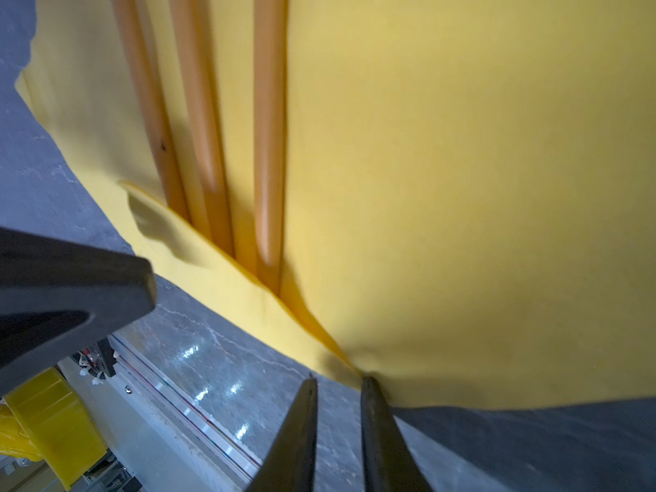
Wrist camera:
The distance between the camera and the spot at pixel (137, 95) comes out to 4 inches.
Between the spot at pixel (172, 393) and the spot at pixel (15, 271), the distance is 8 inches.
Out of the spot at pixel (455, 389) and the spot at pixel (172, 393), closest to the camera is the spot at pixel (455, 389).
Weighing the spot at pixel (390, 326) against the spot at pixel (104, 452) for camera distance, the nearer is the spot at pixel (390, 326).
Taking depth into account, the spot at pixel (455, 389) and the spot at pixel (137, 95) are 5 inches apart.
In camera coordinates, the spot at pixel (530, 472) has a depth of 3 inches.
